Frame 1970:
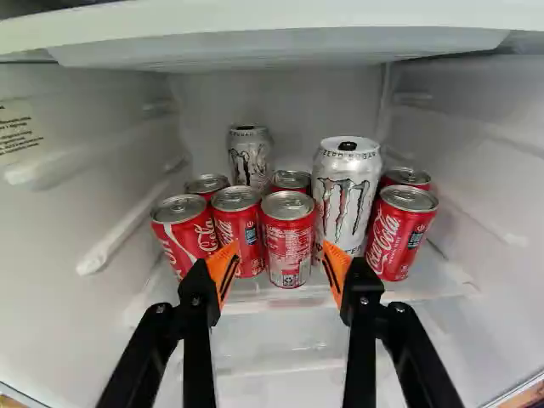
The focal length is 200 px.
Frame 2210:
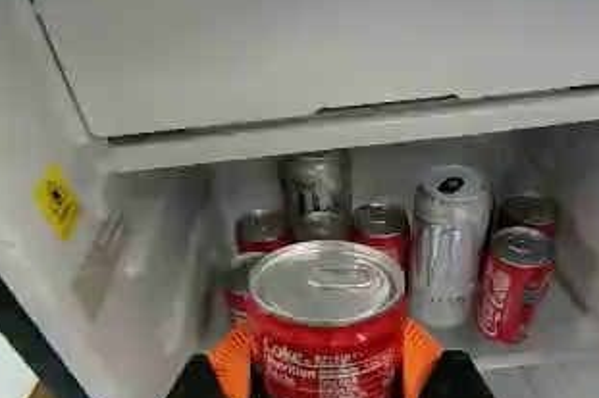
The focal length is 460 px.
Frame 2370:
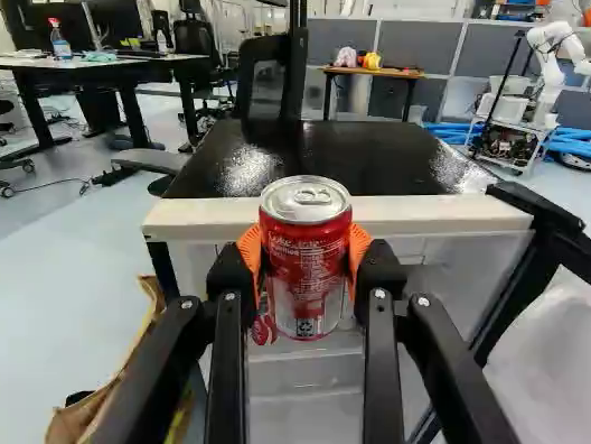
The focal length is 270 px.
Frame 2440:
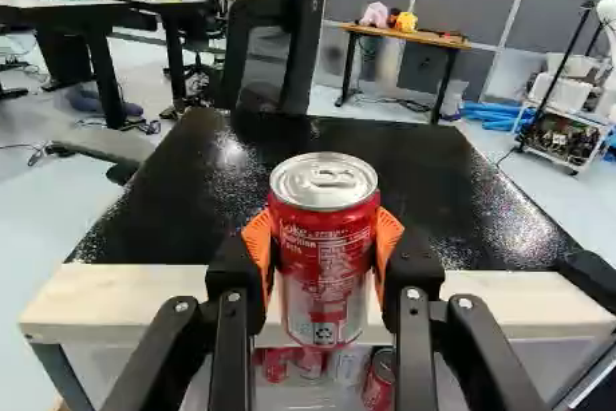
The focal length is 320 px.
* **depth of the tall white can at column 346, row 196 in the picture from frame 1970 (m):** 0.206
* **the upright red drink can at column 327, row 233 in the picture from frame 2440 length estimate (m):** 0.110
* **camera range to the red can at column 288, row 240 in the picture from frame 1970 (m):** 0.192
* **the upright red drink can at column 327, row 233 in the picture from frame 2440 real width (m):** 0.044
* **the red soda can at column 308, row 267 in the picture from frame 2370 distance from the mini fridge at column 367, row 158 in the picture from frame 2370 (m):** 0.319
